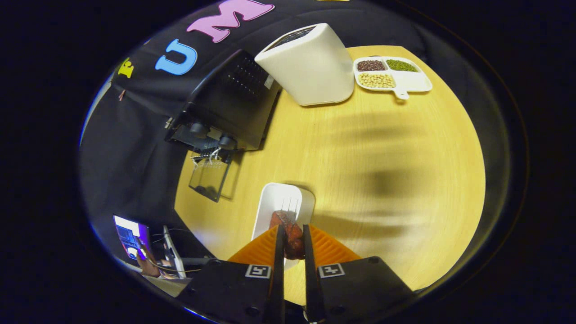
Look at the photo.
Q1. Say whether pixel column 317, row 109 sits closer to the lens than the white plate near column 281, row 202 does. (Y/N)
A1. N.

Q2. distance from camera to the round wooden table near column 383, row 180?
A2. 17.2cm.

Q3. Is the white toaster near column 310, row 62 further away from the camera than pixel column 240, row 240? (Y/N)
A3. N.

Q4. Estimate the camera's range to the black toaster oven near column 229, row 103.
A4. 22.9cm.

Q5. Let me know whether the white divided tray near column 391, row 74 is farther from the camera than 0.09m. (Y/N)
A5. Y.

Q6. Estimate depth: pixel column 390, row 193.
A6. 16.1cm.

